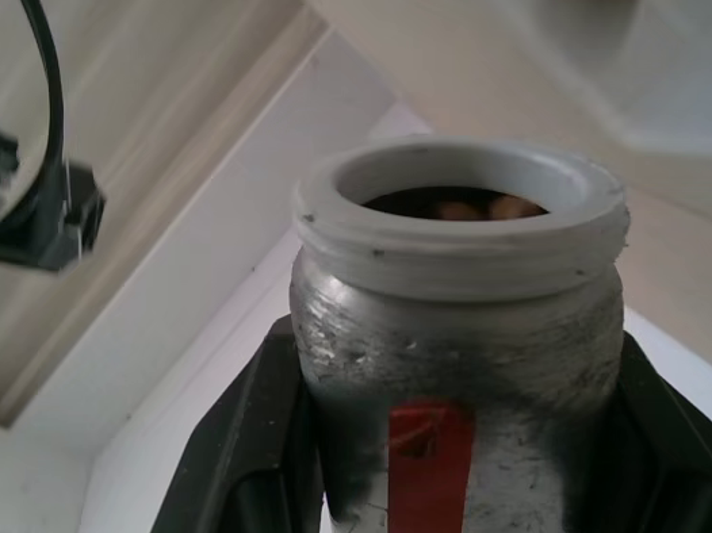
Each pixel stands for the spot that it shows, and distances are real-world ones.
Prompt: Determine the distance from the point at (590, 200) to the point at (364, 513). Reply in plain English.
Response: The vector from the point at (590, 200) to the point at (364, 513) has a length of 5.0 cm.

Prompt: Determine the distance from the point at (378, 332) to the point at (205, 417). Reply in plain English.
Response: The vector from the point at (378, 332) to the point at (205, 417) has a length of 2.6 cm.

Prompt: Determine the distance from the point at (479, 451) to the point at (485, 517). Reply in plain English.
Response: The vector from the point at (479, 451) to the point at (485, 517) has a length of 1.2 cm.

Prompt: distance from camera to the point at (205, 417)? Reply in plain English.
Response: The camera's distance to the point at (205, 417) comes out to 6.7 cm.

Prompt: What's the camera's distance to the point at (378, 332)? Reply in plain English.
Response: The camera sees the point at (378, 332) at a depth of 5.7 cm.

Prompt: what is distance of the point at (590, 200) to the camera
Reply in plain English.
Response: The camera sees the point at (590, 200) at a depth of 5.9 cm.

Prompt: Report the depth value at the point at (485, 517). Reply in plain English.
Response: The depth of the point at (485, 517) is 6.6 cm.

